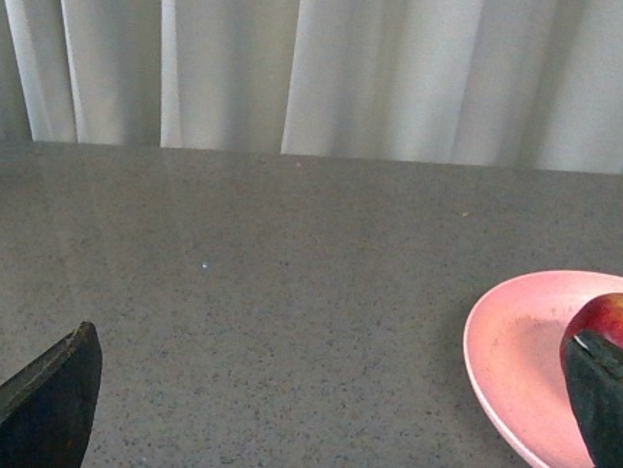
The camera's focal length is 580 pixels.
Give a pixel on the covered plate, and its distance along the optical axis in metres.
This image doesn't seem to have a covered plate in it.
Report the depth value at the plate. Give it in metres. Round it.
Around 0.43 metres.
